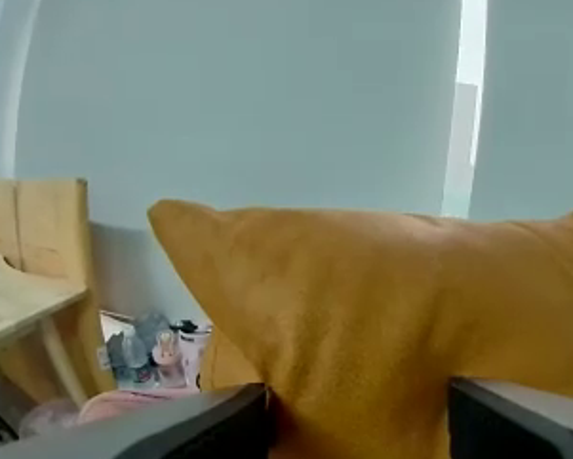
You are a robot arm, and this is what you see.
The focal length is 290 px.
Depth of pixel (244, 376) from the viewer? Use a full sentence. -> Measured from the camera, pixel (244, 376) is 3.7 in away.
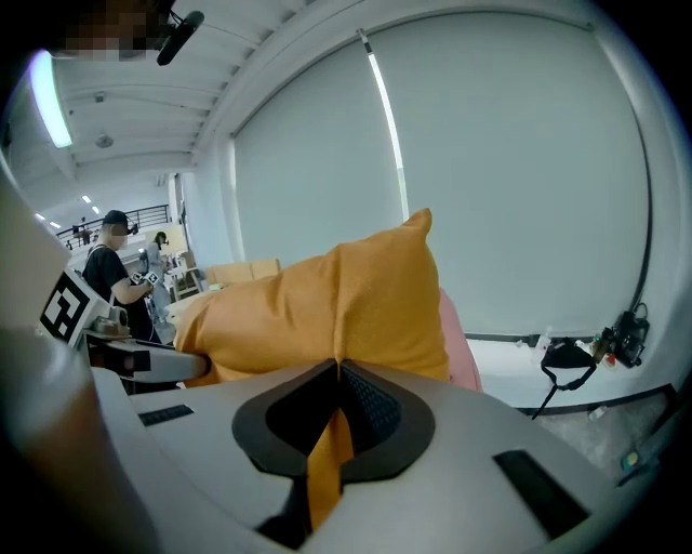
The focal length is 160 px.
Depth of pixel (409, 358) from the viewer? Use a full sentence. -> Measured from the camera, pixel (409, 358) is 4.0 in away.
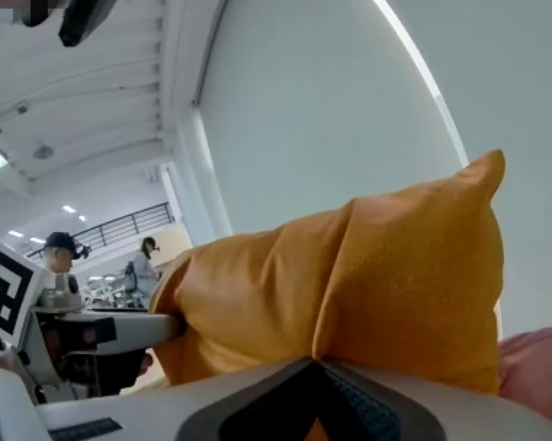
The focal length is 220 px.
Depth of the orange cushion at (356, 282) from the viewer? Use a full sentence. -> Measured from the camera, the orange cushion at (356, 282) is 3.8 in away.
